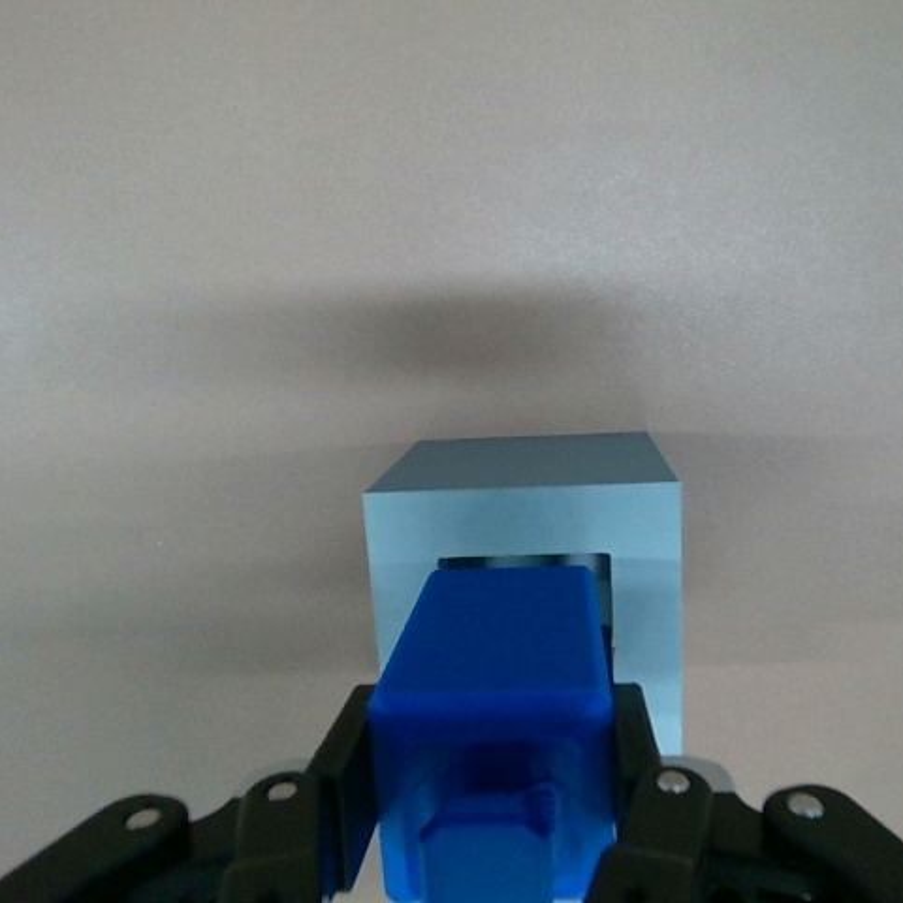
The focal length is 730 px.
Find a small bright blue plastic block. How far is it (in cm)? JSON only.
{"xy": [491, 715], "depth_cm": 13.2}
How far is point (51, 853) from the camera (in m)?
0.094
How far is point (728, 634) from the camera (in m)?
0.297
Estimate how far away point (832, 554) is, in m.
0.290
